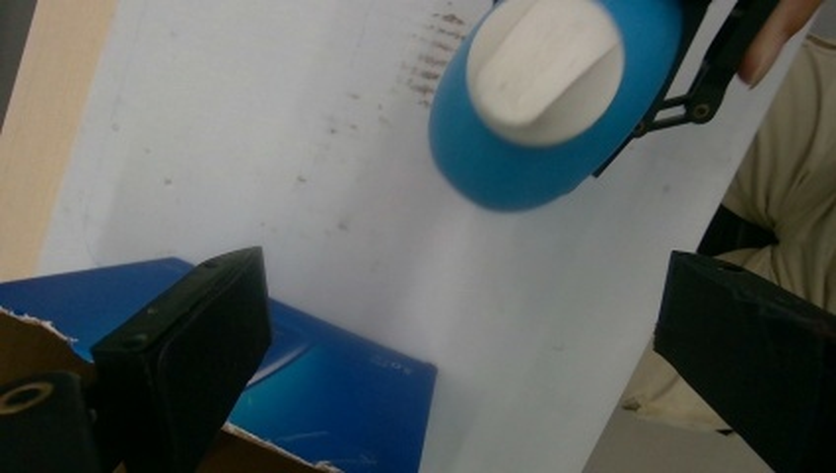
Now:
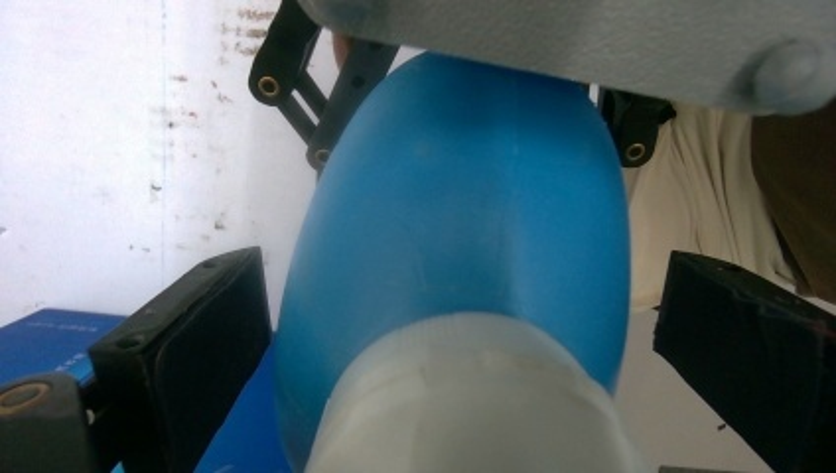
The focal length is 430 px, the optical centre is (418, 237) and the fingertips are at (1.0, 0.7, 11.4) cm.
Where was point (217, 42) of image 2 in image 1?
[394, 75]
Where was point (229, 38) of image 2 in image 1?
[405, 74]
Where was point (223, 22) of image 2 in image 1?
[404, 60]
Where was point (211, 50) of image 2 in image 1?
[387, 80]
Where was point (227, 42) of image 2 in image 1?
[402, 76]
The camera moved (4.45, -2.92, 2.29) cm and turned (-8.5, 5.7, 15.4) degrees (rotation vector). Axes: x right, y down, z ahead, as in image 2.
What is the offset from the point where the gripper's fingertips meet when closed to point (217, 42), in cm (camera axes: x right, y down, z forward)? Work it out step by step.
Match in image 1: (394, 75)
Lens distortion: small
Corrected for the turn = (394, 75) rotated by (8.5, -5.7, -15.4) degrees = (293, 14)
Shift in x = 293 - 217 = 76 px
Pixels from centre = 293 - 418 = -125 px
Depth = (focal length * move right - pixels from centre * move ahead) / shift = (430 * 4.45 - (-125) * 2.29) / 76 = (1913.5 - (-286.25)) / 76 = 2199.75 / 76 = 28.9 cm
Right of the camera = (x - centre x) * depth / focal length = (217 - 418) * 28.9 / 430 = -13.5 cm
Down from the camera = (y - centre y) * depth / focal length = (42 - 237) * 28.9 / 430 = -13.1 cm
From the fingertips = (right, down, depth) - fingertips = (-13.5, -13.1, 28.9) - (1.0, 0.7, 11.4) = (-14.5, -13.8, 17.5) cm
Would the fingertips close on that exact spot? no
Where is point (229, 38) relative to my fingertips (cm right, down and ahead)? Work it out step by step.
Match in image 1: (405, 74)
Lens distortion: small
Corrected for the turn = (405, 74) rotated by (8.5, -5.7, -15.4) degrees = (304, 10)
Shift in x = 304 - 229 = 75 px
Pixels from centre = 304 - 418 = -114 px
Depth = (focal length * move right - pixels from centre * move ahead) / shift = (430 * 4.45 - (-114) * 2.29) / 75 = (1913.5 - (-261.06)) / 75 = 2174.56 / 75 = 29.0 cm
Right of the camera ≈ -12.8 cm
Down from the camera ≈ -13.5 cm
From the fingertips = (right, down, depth) - fingertips = (-12.8, -13.5, 29.0) - (1.0, 0.7, 11.4) = (-13.8, -14.2, 17.6) cm
Would the fingertips close on that exact spot? no
